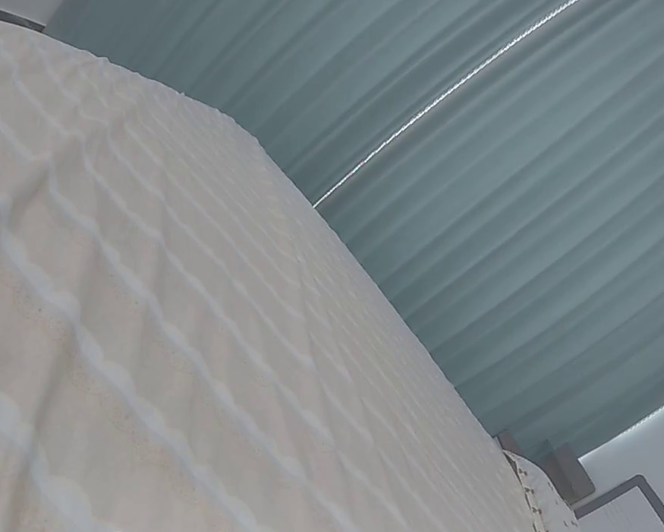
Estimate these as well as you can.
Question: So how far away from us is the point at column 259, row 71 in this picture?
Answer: Somewhere near 157.0 centimeters.

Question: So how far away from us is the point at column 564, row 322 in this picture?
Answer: Somewhere near 157.2 centimeters.

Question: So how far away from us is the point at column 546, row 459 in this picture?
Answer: Somewhere near 166.3 centimeters.

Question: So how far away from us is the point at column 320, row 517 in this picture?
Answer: Somewhere near 26.2 centimeters.

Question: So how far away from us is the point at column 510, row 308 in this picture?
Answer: Somewhere near 159.6 centimeters.

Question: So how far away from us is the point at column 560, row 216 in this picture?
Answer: Somewhere near 151.0 centimeters.

